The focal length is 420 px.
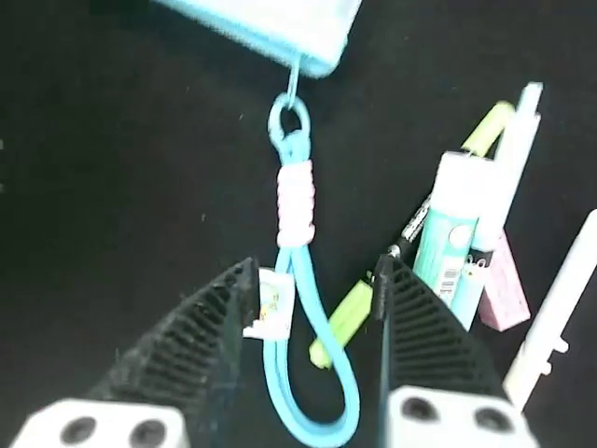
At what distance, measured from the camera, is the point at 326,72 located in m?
0.183

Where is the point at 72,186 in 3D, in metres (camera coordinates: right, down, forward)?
(-0.093, -0.014, 0.179)

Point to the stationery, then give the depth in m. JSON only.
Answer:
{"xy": [457, 232], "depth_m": 0.171}

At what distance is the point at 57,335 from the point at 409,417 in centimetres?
16.3

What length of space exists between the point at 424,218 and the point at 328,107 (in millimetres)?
67

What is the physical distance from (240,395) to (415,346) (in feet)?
0.401

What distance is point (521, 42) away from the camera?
19.8 centimetres

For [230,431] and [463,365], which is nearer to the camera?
[463,365]

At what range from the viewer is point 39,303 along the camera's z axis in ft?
0.592

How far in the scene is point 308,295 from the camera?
18.3cm

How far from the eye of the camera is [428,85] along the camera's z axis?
19.5cm

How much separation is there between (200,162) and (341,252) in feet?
0.249

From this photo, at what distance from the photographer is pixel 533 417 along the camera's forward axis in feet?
0.701

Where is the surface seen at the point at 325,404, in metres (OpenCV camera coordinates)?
(0.015, 0.087, 0.200)

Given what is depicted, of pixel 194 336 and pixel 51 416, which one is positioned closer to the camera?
pixel 51 416

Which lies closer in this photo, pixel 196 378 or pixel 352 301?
pixel 196 378

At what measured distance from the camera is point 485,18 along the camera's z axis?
7.64 inches

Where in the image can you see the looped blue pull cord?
(296, 201)

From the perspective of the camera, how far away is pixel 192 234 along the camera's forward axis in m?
0.187
